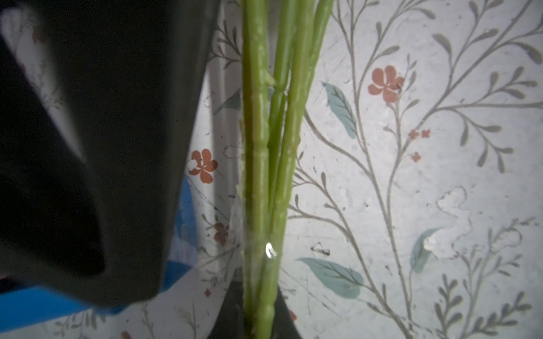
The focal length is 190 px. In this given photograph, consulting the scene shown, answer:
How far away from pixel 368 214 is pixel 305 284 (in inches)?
1.88

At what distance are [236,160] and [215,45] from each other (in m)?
0.059

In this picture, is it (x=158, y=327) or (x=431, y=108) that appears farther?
(x=158, y=327)

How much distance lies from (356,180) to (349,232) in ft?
0.083

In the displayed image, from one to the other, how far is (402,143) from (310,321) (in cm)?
9.8

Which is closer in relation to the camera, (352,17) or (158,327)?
(352,17)

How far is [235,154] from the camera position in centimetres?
10.3

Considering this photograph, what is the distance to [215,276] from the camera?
107mm

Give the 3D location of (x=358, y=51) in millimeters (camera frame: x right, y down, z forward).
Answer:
(48, -52, 91)

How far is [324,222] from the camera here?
0.098 meters

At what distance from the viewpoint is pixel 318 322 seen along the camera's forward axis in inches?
3.96

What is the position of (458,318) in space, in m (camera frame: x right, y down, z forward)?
(0.096, 0.068, 0.091)

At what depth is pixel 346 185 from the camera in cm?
9.5

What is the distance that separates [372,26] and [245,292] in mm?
125

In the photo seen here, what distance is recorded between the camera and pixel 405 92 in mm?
90

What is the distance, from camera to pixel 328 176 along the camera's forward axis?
0.316 feet

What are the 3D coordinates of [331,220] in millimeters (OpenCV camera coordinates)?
(37, 25, 97)

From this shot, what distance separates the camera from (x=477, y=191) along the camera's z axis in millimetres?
87

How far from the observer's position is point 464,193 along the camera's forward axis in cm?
8.8

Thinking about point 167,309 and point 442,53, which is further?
point 167,309

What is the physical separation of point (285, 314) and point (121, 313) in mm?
114
